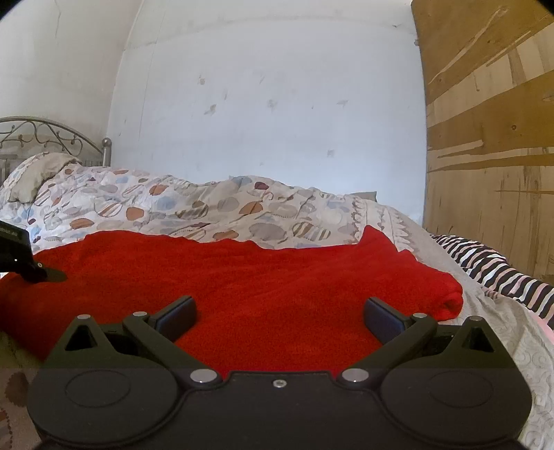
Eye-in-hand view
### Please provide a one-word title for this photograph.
Bedroom

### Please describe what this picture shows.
The picture shows a red cloth lying on a bed with a patterned cover, with black gripper fingers in the foreground, a metal bed frame to the left, a white wall behind and a wooden surface to the right.

### Which would the camera see as farther away: the patterned duvet @ column 166, row 208 or the white wall @ column 277, row 104? Return JSON.
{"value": "white wall"}

### depth from camera for the black-and-white striped cloth @ column 492, row 270
(Unit: cm) Return JSON.
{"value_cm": 38.5}

### Straight-line distance, the patterned duvet @ column 166, row 208 to the wooden panel @ column 492, row 138, in cm? Return JSON.
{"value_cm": 111.3}

### What's the distance from my viewpoint to the wooden panel @ column 492, row 138, in cm? Return JSON.
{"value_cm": 66.0}

